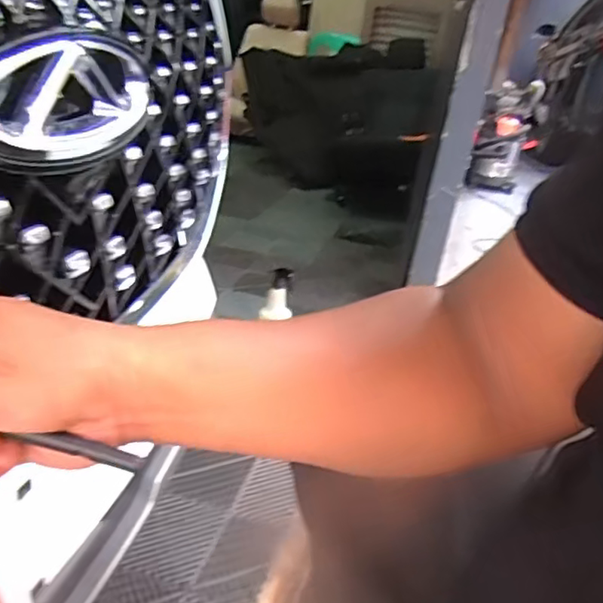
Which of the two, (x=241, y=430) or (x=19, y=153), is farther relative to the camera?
(x=19, y=153)

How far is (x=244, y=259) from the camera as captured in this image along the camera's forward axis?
2.573 m

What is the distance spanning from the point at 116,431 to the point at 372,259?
7.901ft

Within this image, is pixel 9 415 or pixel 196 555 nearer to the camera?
pixel 9 415

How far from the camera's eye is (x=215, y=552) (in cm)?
109.9

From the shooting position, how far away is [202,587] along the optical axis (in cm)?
102.6

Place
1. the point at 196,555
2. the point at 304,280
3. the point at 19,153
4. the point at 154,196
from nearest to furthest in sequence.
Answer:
the point at 19,153 → the point at 154,196 → the point at 196,555 → the point at 304,280

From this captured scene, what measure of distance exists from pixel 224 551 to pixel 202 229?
641 millimetres

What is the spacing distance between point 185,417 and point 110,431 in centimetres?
3.7

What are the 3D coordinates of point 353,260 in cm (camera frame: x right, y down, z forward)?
(21.8, -16.7, 263.6)

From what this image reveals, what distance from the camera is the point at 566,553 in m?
0.277

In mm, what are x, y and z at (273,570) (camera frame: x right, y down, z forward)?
(-55, 521, 1119)

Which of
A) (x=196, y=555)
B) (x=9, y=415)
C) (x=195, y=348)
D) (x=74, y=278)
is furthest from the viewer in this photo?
(x=196, y=555)

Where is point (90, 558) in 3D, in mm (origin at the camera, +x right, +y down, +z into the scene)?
(-232, 282, 625)

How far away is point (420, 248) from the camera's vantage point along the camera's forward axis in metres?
2.056

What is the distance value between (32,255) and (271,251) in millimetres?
2264

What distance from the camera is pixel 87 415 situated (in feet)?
0.877

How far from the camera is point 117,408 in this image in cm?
27.6

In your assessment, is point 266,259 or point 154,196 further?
point 266,259

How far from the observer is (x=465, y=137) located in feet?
6.442

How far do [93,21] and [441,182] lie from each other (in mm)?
1645

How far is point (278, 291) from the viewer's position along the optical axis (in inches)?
66.03

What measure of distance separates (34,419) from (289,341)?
0.446 feet
